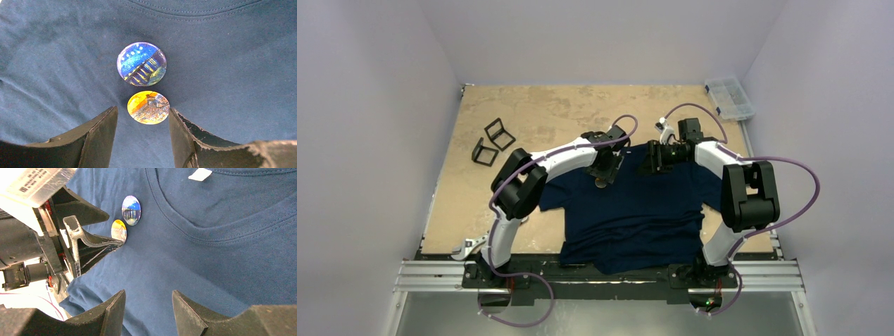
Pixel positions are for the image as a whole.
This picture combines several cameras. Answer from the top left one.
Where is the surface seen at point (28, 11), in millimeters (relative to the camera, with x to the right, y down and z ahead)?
(-99, -59, 120)

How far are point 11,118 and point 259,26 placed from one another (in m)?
0.271

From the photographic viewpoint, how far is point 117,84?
0.149 meters

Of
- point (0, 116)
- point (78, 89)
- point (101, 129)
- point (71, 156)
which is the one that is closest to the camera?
point (71, 156)

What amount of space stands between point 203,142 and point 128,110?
4.07 inches

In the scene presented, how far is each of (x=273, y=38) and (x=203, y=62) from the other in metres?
0.058

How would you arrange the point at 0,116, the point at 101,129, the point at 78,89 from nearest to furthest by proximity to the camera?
the point at 101,129 → the point at 78,89 → the point at 0,116

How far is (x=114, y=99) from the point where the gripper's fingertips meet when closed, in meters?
0.033

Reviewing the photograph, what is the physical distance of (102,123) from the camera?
10.1 centimetres

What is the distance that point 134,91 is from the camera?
0.152m

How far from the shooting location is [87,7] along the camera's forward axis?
0.387ft

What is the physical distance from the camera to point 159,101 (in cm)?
15.1

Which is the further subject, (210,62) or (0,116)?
(0,116)

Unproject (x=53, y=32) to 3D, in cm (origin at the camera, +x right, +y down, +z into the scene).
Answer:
(-8.3, -4.5, 12.7)

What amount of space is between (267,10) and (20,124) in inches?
10.87

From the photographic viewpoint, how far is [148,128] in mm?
175

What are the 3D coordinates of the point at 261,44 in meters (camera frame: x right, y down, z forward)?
(0.093, -0.034, 0.126)

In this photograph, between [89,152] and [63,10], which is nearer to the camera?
[89,152]

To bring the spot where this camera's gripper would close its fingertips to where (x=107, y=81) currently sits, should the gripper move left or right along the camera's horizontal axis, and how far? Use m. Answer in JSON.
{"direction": "left", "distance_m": 0.035}

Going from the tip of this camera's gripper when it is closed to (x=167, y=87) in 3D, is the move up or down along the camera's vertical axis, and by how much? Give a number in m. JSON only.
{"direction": "up", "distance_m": 0.022}

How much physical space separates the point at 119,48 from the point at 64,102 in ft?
0.292

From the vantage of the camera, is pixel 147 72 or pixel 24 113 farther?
pixel 24 113

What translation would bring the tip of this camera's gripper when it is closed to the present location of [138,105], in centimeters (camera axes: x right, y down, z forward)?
(-0.5, -0.3, 0.6)

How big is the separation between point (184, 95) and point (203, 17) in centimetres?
7.3

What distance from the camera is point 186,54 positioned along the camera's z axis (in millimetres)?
133

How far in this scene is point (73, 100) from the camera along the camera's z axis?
161 millimetres

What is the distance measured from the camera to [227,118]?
6.47 inches
